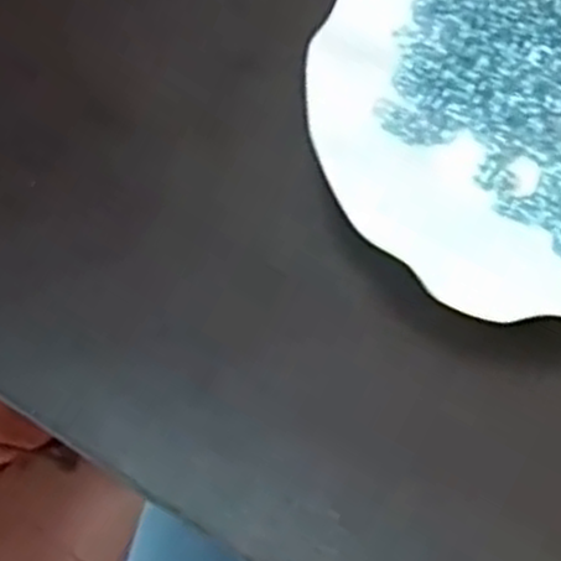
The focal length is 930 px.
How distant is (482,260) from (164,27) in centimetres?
17.5

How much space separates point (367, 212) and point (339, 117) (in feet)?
0.141

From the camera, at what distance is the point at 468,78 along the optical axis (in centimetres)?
35.3

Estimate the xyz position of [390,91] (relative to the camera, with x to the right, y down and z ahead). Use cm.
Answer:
(4.2, -7.2, 35.4)

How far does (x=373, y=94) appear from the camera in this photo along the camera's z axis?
353 mm

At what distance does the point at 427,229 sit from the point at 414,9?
96 mm

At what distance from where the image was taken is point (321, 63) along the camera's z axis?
1.163ft

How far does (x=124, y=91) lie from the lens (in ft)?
1.278

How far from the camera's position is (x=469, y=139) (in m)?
0.349

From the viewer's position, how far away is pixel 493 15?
35.7 cm

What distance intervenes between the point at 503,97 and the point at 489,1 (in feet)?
0.132

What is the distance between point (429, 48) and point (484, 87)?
0.027 metres

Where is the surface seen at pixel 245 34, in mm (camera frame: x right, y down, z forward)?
(-14, -104, 398)

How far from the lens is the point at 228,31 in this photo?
1.307 feet

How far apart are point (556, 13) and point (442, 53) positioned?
1.82 inches

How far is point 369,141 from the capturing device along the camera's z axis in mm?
346

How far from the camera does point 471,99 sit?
1.153ft

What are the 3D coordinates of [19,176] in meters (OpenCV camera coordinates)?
(-0.105, -0.042, 0.390)
